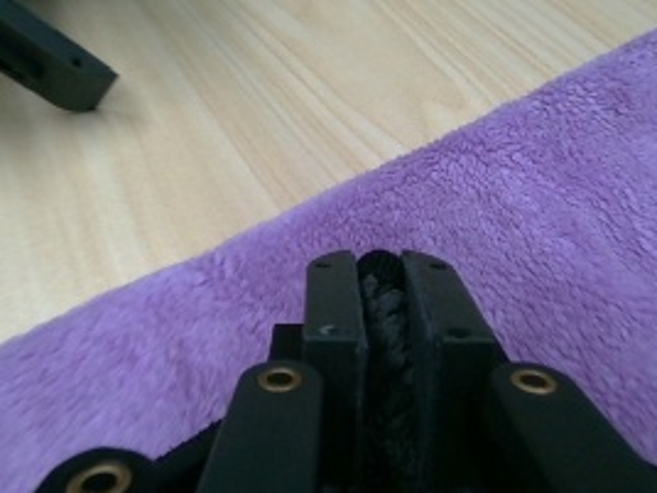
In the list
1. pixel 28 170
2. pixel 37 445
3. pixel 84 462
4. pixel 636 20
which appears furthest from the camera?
pixel 636 20

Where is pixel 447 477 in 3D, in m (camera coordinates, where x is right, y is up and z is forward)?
(0.017, -0.034, 0.077)

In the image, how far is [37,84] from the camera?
0.535 feet

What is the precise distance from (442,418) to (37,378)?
8.9cm

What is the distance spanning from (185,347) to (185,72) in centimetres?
11.0

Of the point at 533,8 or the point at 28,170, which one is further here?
the point at 533,8

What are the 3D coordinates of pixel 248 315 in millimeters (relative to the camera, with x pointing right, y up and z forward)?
(-18, -16, 122)

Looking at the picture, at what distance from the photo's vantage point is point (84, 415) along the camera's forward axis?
111 mm

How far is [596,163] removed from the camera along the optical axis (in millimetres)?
141

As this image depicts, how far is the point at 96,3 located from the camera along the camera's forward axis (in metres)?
0.213

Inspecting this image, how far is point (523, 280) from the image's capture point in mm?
126

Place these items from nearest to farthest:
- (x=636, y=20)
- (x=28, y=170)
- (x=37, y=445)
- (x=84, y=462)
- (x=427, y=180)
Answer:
(x=84, y=462) → (x=37, y=445) → (x=427, y=180) → (x=28, y=170) → (x=636, y=20)

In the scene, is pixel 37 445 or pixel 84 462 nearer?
pixel 84 462

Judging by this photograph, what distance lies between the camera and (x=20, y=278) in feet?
0.476

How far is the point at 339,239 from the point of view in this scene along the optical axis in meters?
0.131

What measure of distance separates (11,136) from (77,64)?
0.122ft

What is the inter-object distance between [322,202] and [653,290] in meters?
0.081

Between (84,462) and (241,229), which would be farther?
(241,229)

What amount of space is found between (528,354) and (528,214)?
36 mm

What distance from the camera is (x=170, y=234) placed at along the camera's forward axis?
5.94 inches

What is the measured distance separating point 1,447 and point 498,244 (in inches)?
4.70

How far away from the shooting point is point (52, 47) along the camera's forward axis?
154 millimetres

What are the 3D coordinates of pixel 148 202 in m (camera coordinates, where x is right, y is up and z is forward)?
(-0.054, 0.013, 0.158)
